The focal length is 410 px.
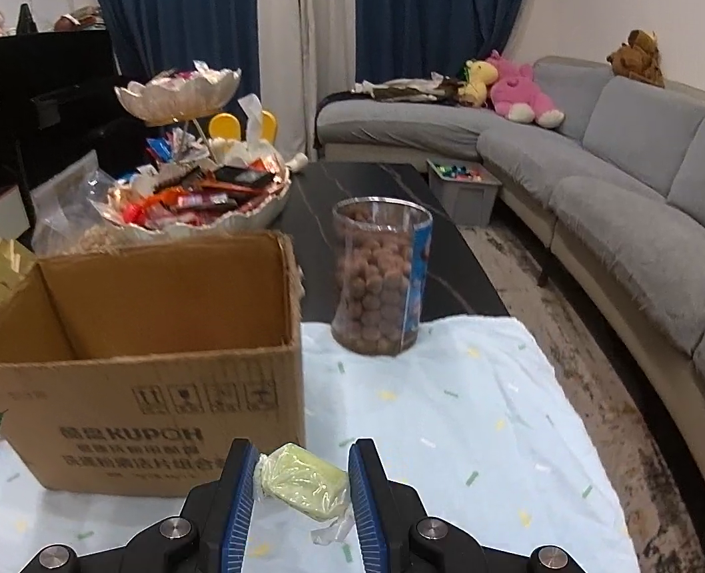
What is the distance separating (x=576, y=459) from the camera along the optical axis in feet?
1.030

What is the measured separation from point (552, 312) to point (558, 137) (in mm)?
1109

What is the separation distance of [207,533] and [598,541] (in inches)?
12.97

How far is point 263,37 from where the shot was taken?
2.132 m

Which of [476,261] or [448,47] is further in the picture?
[448,47]

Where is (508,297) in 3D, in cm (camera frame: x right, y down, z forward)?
(51.2, 2.6, 128.4)

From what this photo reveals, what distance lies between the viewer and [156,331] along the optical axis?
348mm

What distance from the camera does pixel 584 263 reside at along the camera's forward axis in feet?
3.530

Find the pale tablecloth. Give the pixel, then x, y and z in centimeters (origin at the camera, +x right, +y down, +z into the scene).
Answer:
(463, 453), at (9.9, 14.0, 32.4)

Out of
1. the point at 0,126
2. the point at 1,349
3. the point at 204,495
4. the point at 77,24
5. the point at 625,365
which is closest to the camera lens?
the point at 204,495

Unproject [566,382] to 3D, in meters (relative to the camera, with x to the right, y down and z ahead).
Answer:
(0.572, 0.232, 0.963)

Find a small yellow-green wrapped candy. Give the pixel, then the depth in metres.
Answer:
[304,479], 0.111 metres

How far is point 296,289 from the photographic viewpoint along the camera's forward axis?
0.820ft

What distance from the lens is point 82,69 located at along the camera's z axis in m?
1.854

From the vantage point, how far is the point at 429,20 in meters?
2.214

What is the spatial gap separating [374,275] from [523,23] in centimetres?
287.7

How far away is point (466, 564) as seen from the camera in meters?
0.059

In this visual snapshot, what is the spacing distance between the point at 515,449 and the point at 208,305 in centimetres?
30.2

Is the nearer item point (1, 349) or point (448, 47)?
point (1, 349)
